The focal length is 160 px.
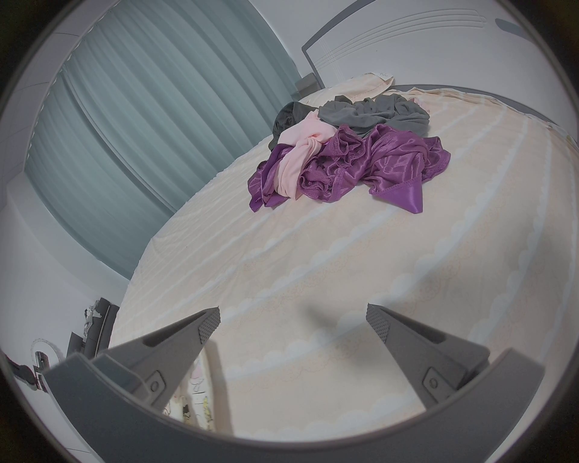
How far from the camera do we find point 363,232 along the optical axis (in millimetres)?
171

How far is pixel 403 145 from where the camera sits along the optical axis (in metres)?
0.152

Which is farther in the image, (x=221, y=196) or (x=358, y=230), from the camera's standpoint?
(x=221, y=196)

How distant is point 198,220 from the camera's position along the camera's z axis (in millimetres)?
550

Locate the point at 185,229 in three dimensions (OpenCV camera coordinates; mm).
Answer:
(-433, -10, 585)

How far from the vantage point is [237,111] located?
3.502 ft

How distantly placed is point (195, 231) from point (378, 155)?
1.784ft

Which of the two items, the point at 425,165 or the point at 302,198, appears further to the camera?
the point at 302,198

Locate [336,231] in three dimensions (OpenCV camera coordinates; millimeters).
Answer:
(60, 0, 193)

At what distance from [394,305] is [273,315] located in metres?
0.124

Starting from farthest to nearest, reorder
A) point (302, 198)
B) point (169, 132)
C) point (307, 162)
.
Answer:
point (169, 132), point (302, 198), point (307, 162)

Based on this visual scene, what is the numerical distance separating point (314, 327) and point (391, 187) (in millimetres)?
170

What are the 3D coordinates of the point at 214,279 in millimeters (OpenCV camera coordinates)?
(-135, 87, 260)

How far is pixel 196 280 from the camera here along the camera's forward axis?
0.956 ft

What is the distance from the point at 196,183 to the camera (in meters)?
1.300

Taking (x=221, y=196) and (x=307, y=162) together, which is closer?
(x=307, y=162)

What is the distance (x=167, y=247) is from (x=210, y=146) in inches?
39.20

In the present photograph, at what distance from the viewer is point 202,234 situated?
17.02 inches

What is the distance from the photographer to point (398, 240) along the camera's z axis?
143 mm

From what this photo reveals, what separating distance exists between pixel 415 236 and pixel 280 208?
0.221m

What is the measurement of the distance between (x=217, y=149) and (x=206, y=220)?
1.041 metres

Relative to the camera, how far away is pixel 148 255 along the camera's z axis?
80.7 cm

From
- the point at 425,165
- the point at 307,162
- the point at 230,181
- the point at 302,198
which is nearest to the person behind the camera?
the point at 425,165
